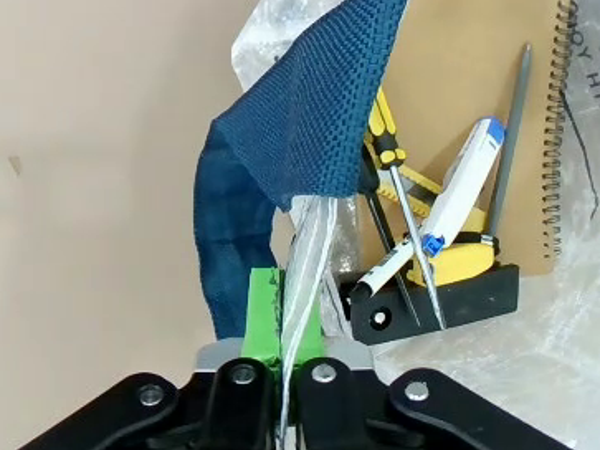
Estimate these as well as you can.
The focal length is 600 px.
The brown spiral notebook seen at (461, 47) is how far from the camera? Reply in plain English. About 23 centimetres from the camera.
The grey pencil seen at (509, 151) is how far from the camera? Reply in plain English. About 25 centimetres from the camera.
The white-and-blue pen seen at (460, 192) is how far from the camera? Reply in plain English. About 24 centimetres from the camera.
